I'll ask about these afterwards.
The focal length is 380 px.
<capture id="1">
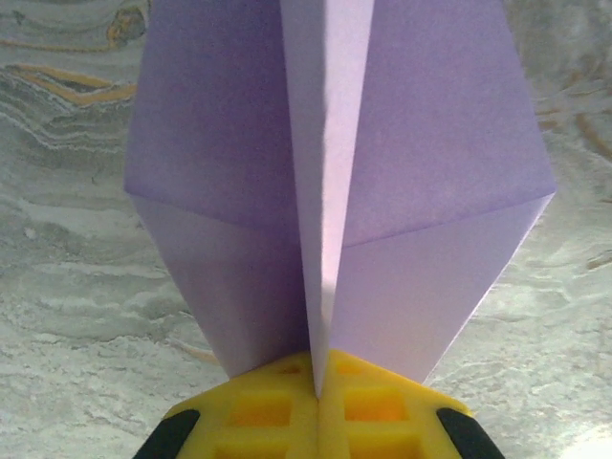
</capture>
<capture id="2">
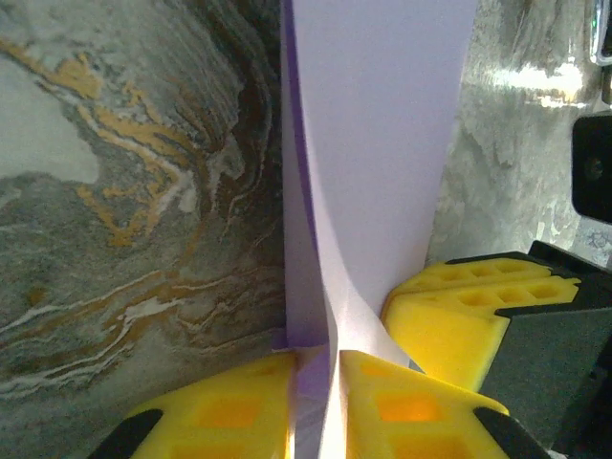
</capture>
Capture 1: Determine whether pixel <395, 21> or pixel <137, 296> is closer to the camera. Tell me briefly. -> Should be pixel <395, 21>.
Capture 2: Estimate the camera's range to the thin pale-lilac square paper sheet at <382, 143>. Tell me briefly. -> Estimated at 0.111 m.
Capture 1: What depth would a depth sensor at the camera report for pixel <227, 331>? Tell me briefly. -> Maybe 0.091 m.
